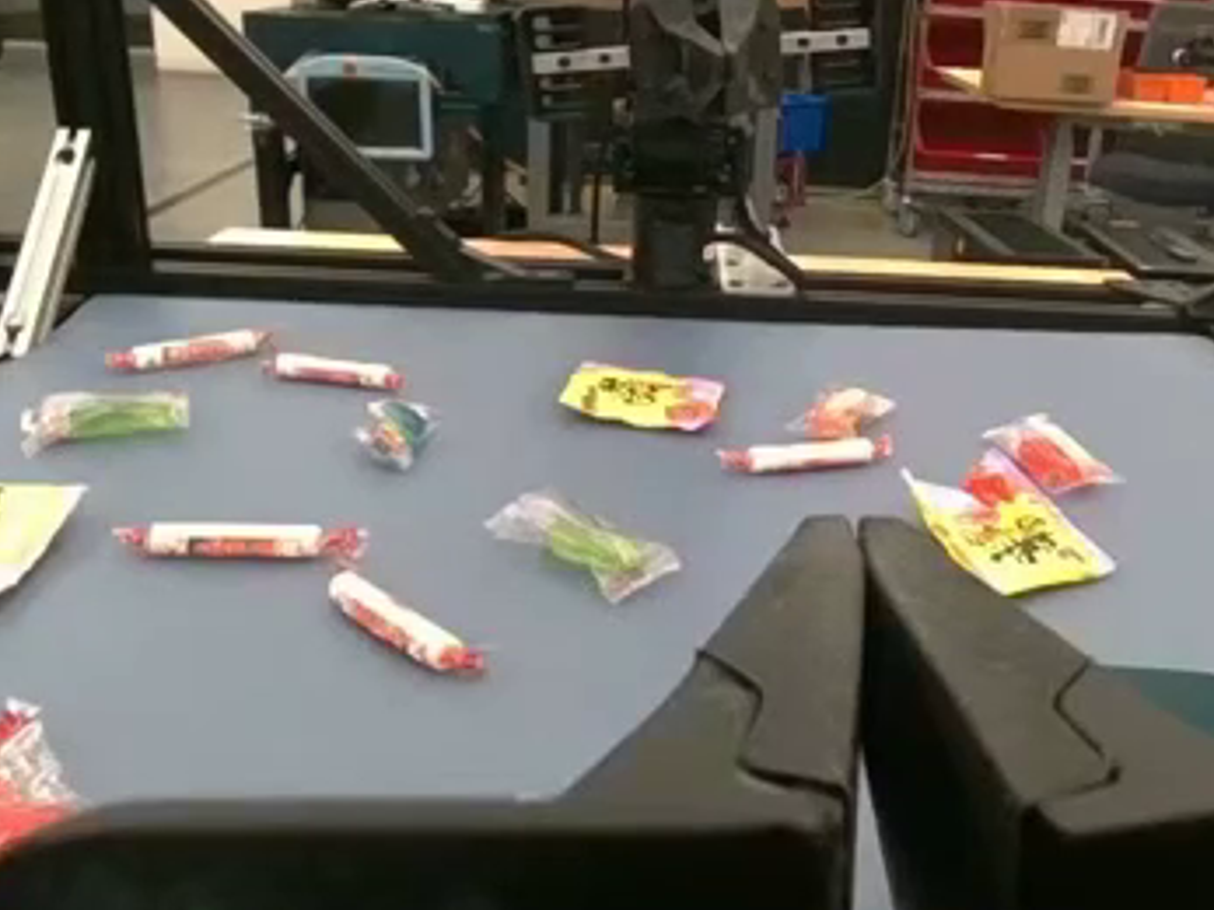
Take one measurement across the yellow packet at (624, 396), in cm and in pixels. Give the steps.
Actual span ≈ 8.1 cm
Opposite edges: (565, 388), (714, 409)
Span in pixels = √((714 − 565)² + (409 − 388)²) = 150 px
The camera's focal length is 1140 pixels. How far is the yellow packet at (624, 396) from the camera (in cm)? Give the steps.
Depth = focal length × actual span ÷ span in pixels = 1140 × 8.1 ÷ 150 = 61.6 cm
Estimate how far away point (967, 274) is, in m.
0.838
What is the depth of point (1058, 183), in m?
3.126
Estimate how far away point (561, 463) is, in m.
0.531
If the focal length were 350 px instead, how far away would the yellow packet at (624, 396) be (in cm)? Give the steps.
Depth = focal length × actual span ÷ span in pixels = 350 × 8.1 ÷ 150 = 18.9 cm
